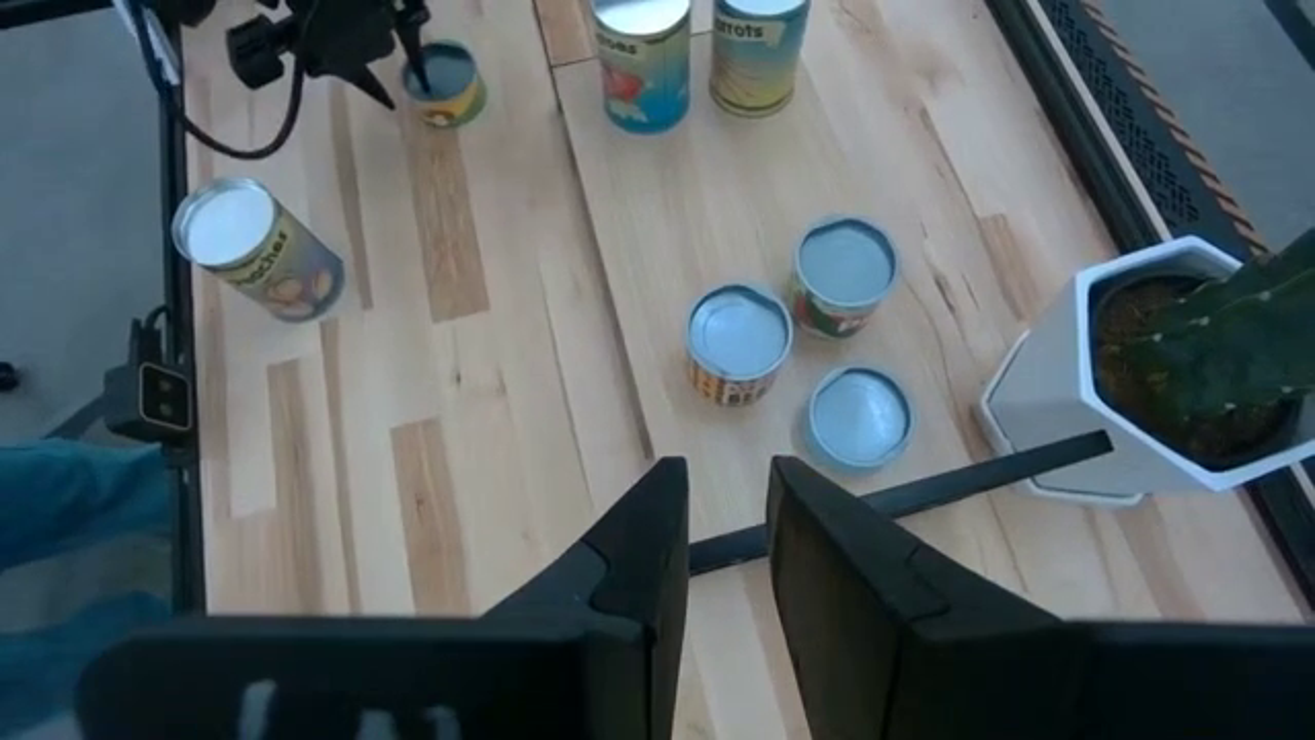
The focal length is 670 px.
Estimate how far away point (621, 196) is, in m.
0.503
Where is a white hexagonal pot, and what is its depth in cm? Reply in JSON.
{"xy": [1038, 408], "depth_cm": 39.7}
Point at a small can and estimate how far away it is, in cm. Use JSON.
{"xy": [742, 329], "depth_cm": 41.4}
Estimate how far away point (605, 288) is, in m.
0.529
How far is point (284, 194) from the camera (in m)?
0.562
